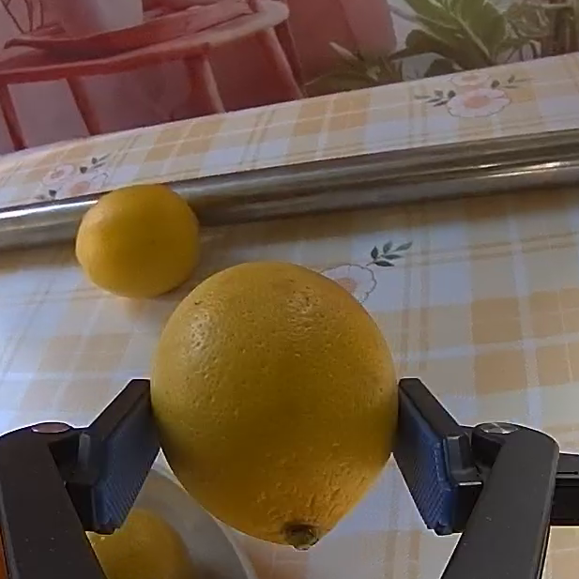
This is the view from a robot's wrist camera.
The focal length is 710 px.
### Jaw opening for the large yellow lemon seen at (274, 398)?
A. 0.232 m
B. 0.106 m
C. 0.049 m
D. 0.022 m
C. 0.049 m

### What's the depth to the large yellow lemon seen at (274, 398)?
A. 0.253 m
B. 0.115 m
B. 0.115 m

